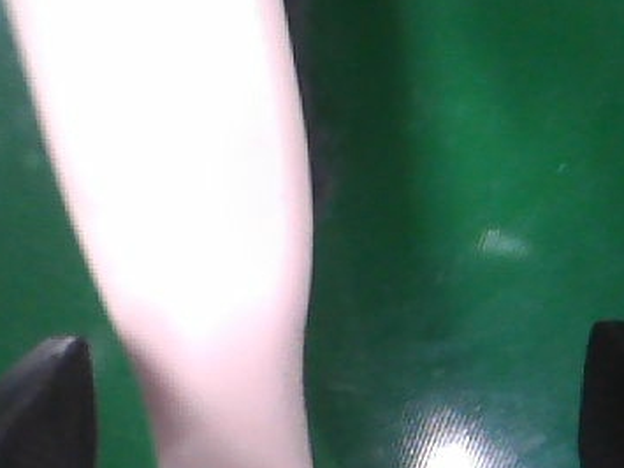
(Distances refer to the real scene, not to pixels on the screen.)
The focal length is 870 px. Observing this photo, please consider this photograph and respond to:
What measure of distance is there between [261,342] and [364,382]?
6.4 cm

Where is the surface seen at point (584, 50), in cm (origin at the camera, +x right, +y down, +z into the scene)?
(5.7, -3.9, 17.9)

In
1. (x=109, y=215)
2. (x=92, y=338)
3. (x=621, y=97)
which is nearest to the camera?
(x=109, y=215)

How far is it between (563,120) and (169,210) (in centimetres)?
9.1

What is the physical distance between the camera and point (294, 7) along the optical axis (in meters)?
0.181

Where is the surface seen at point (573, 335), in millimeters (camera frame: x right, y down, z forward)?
(59, 23, 197)

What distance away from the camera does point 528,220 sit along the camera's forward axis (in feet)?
0.624

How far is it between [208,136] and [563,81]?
0.087 m

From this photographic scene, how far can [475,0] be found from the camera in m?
0.178

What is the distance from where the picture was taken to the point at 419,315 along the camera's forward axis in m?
0.198

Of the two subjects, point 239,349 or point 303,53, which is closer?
point 239,349

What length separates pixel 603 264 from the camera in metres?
0.192

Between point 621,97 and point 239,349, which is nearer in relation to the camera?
point 239,349

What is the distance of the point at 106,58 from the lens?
133 millimetres

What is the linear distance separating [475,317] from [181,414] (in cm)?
7.7

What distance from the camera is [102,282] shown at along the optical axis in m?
0.149

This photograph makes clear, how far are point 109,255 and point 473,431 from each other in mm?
102

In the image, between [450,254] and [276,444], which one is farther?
[450,254]

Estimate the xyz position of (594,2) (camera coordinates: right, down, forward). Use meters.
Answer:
(0.059, -0.048, 0.177)

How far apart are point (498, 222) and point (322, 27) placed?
0.188 feet

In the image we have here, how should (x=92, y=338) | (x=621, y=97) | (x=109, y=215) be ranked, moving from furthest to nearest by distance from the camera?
1. (x=92, y=338)
2. (x=621, y=97)
3. (x=109, y=215)

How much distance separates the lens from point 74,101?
0.137 m

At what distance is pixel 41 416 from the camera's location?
0.333 ft
